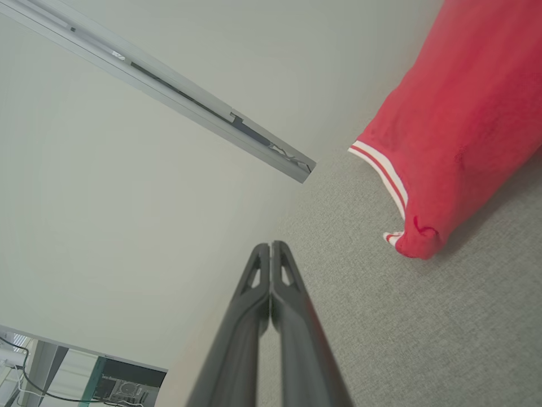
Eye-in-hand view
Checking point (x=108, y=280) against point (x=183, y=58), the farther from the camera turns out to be point (x=108, y=280).
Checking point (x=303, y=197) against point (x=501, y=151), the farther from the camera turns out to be point (x=303, y=197).
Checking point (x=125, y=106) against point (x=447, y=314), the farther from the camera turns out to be point (x=125, y=106).
